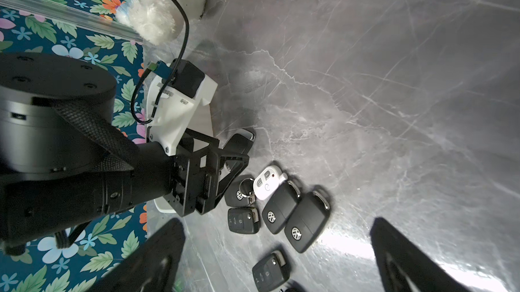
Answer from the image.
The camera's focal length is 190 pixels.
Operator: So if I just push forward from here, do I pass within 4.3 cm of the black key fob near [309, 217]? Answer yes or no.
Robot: no
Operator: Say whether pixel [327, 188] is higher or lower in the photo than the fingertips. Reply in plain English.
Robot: In the photo, pixel [327, 188] appears higher than the fingertips.
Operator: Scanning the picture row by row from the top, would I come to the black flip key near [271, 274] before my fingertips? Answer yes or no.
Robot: No.
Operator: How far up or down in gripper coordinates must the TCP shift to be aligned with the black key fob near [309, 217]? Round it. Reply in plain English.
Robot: The up/down move of the end effector in its own frame that lines it up with the black key fob near [309, 217] is 9 cm down.
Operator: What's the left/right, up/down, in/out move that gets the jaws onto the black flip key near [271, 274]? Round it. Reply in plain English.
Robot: It needs 0 cm right, 18 cm down and 7 cm forward.
